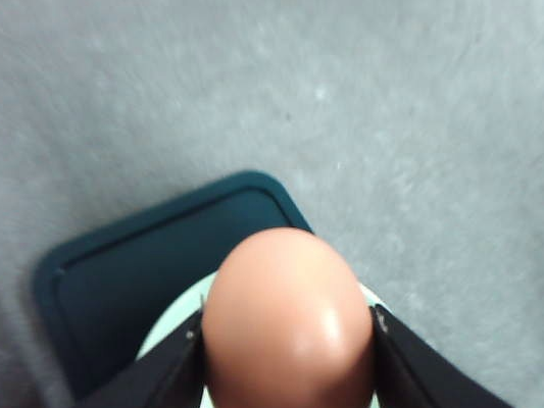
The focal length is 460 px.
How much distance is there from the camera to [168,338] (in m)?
0.108

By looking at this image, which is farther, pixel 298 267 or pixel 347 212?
pixel 347 212

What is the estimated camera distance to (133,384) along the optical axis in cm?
8.9

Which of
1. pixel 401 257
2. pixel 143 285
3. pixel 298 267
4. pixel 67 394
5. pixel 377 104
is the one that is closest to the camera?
pixel 298 267

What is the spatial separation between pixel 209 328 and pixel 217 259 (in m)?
0.192

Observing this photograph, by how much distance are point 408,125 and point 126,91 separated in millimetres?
225

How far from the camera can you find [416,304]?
1.010 feet

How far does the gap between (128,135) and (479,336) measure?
10.94 inches

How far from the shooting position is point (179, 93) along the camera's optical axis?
360 millimetres

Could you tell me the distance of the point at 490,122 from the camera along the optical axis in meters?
0.400

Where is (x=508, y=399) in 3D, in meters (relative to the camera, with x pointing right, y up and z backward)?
(0.150, -0.124, -0.287)

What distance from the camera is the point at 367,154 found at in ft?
1.184

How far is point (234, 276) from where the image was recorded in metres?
0.107

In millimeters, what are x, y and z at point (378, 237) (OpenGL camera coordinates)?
(76, -24, -327)

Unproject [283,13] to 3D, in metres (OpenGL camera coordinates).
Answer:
(0.010, 0.172, -0.422)

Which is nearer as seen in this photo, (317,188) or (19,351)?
(19,351)

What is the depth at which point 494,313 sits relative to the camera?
1.032 ft

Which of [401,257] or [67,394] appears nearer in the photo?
[67,394]

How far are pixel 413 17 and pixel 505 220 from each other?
0.223 metres

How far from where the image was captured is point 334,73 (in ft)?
1.301

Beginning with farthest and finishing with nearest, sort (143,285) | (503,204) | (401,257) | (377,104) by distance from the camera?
(377,104), (503,204), (401,257), (143,285)

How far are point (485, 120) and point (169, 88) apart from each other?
0.268 meters

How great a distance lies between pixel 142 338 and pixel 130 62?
21.3 centimetres
